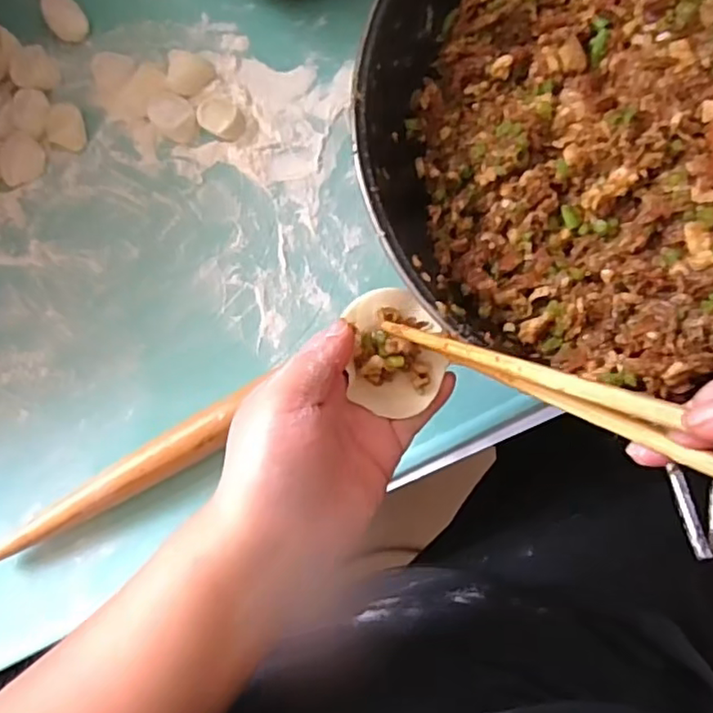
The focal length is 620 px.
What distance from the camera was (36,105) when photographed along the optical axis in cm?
43.0

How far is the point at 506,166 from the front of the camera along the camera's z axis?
1.125 ft

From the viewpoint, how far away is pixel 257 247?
41.2cm

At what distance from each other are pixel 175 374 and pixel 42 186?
161mm

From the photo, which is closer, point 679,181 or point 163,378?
point 679,181

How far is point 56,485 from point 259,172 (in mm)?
243

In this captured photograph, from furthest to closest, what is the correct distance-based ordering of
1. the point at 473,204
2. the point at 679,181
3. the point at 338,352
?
the point at 473,204, the point at 679,181, the point at 338,352

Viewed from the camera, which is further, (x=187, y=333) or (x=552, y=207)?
(x=187, y=333)

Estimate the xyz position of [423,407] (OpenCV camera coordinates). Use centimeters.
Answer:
(3.3, 2.6, 30.2)

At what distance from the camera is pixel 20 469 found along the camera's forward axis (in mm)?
393

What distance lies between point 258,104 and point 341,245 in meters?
0.111

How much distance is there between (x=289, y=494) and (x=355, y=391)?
0.245 feet

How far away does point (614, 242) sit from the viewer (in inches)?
13.33

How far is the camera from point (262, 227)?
0.414 metres

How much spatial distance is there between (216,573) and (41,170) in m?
0.328

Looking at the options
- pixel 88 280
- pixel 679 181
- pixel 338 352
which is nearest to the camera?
pixel 338 352

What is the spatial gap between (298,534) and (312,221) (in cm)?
23.1

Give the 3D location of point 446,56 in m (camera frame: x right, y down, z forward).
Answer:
(0.051, -0.170, 0.377)

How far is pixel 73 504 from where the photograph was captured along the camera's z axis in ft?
1.200

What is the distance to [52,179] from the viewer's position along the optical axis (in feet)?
1.417

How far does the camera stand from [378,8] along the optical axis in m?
0.342

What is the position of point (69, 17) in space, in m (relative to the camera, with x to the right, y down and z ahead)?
(-0.194, -0.226, 0.442)

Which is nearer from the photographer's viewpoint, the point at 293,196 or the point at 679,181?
the point at 679,181
